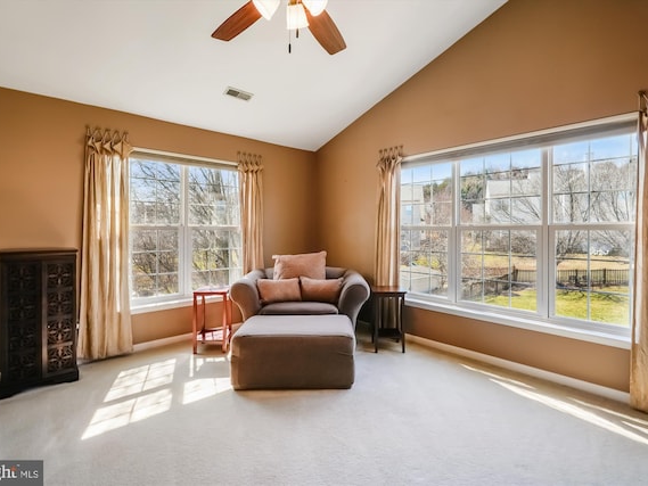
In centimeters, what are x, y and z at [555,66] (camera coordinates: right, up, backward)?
(191, 145, -258)

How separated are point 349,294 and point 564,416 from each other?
74.6 inches

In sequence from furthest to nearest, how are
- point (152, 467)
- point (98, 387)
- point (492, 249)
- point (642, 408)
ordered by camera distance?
point (492, 249) → point (98, 387) → point (642, 408) → point (152, 467)

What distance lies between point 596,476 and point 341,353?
5.25 ft

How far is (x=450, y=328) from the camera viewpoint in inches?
132

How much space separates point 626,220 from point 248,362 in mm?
3135

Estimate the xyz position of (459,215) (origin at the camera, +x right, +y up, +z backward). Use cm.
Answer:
(148, 30, -343)

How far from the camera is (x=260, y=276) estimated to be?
3828 millimetres

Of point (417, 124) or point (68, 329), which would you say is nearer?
point (68, 329)

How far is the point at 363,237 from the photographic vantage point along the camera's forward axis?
424 cm

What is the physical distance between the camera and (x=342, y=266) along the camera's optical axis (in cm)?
456

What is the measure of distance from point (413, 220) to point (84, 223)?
11.3ft

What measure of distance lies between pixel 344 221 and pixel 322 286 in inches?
50.2

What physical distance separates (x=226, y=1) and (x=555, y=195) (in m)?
3.09

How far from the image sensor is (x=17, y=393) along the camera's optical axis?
2.51m

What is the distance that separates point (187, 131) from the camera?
3700 millimetres

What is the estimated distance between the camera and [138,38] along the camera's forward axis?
2.51m

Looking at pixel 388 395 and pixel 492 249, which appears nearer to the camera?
pixel 388 395

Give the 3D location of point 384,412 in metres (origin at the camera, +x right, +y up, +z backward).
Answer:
(0.42, -1.18, -2.20)

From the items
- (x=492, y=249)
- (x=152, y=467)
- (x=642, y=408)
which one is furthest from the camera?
(x=492, y=249)

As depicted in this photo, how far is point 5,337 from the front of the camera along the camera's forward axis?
248 cm

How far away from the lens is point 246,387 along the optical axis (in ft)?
8.33

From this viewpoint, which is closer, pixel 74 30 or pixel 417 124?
pixel 74 30
